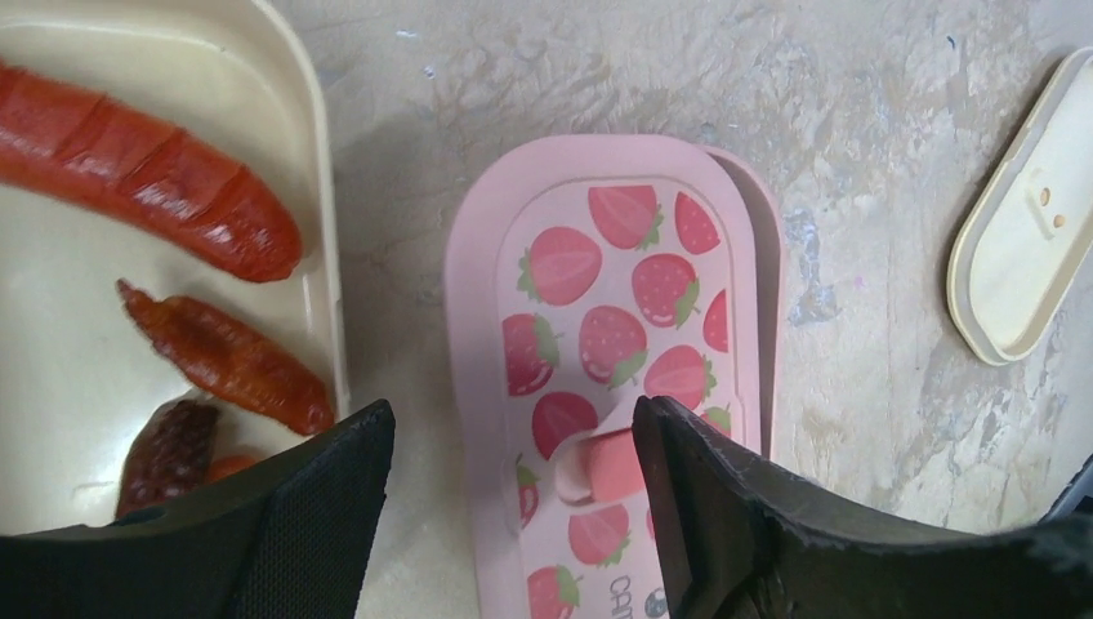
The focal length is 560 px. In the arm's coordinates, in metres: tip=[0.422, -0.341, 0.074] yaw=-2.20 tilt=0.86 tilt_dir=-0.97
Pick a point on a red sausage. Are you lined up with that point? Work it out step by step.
Red sausage: pixel (93, 154)
Spot straight below the gripper: (525, 405)
Error right in the image ≈ -0.099 m
Error up in the image ≈ 0.061 m
Image right, in the arm's axes = (cos(yaw), sin(yaw)) = (cos(-2.20), sin(-2.20)) = (-0.589, -0.808)
Image up, in the arm's axes = (-sin(yaw), cos(yaw)) = (0.808, -0.589)
Move = error right × image right + error up × image up = -0.099 × (-0.589, -0.808) + 0.061 × (0.808, -0.589) = (0.108, 0.044) m
New position = tip + move = (0.422, -0.341) + (0.108, 0.044) = (0.530, -0.297) m
Distance to move = √(0.108² + 0.044²) = 0.117 m
Lined up (within 0.02 m)? 0.117 ≥ 0.02, so no
